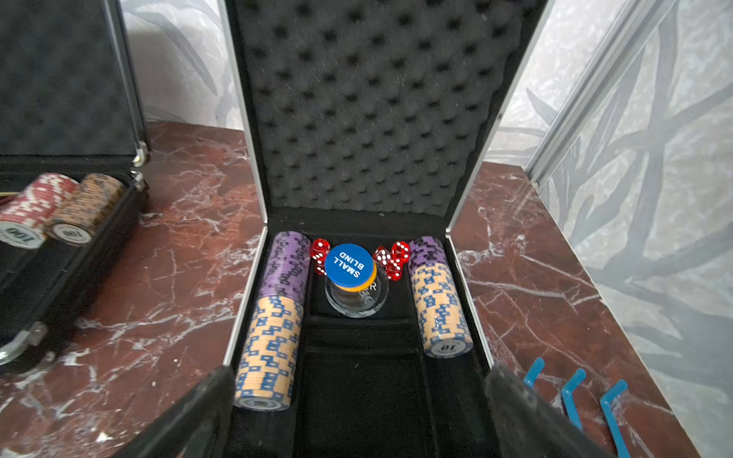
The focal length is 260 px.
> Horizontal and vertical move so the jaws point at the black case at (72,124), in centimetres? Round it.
The move is 34 centimeters to the left and 6 centimeters up.
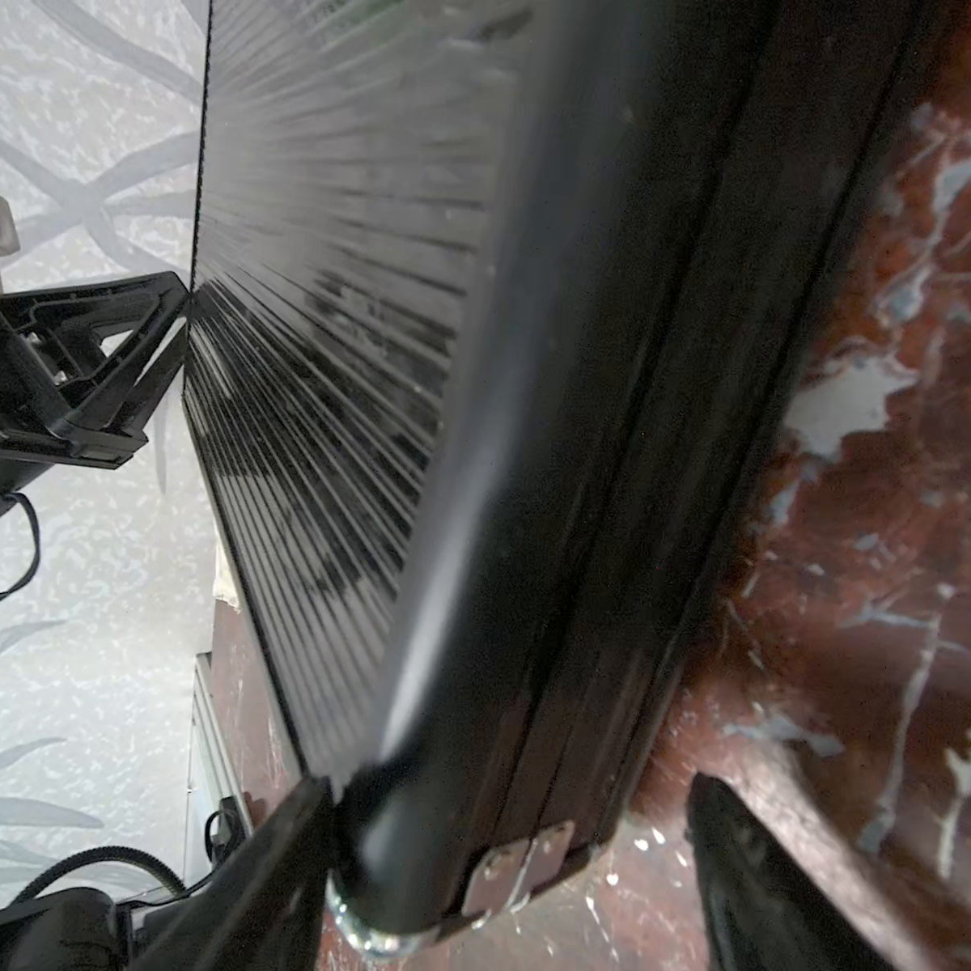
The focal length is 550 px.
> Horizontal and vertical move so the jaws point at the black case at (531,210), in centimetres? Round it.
The move is 0 centimeters to the right and 9 centimeters up.
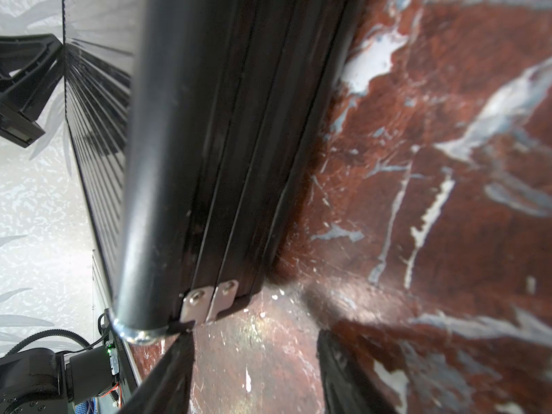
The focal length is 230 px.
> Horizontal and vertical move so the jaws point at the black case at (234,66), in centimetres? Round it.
The move is 1 centimeter to the left and 9 centimeters up.
